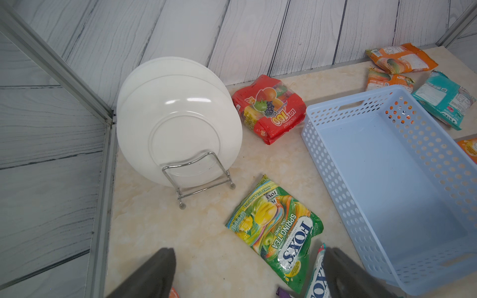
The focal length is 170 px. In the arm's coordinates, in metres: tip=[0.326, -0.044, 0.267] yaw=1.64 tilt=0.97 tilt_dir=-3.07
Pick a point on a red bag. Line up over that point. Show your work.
Red bag: at (270, 107)
Going straight down, the gripper lands at: (244, 253)
Error right in the picture ≈ 0.067 m
Error up in the picture ≈ 0.294 m
Picture right, in the arm's axes = (cos(yaw), sin(yaw)) = (cos(1.64), sin(1.64)) = (-0.069, 0.998)
Picture up, in the arm's axes = (-sin(yaw), cos(yaw)) = (-0.998, -0.069)
Move = error right · picture right + error up · picture up = 0.067 · (-0.069, 0.998) + 0.294 · (-0.998, -0.069) = (-0.298, 0.047) m
New position = tip + move = (0.326, -0.044) + (-0.298, 0.047) = (0.028, 0.003) m
Length of the move = √((-0.298)² + 0.047²) = 0.302 m
Lined up before moving (within 0.02 m)? 0.302 ≥ 0.02, so no
